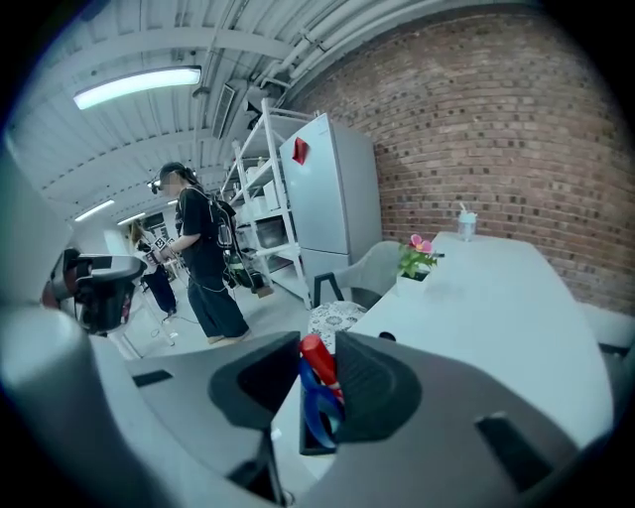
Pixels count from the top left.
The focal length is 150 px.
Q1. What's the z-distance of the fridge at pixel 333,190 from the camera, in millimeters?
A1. 828 millimeters.

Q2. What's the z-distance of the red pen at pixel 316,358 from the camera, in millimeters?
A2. 94 millimeters.

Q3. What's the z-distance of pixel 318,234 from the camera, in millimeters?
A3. 1054 millimeters.

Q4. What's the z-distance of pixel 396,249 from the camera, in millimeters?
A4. 619 millimeters.

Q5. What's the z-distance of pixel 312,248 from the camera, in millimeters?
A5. 1171 millimeters.

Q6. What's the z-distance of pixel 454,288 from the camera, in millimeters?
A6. 341 millimeters.

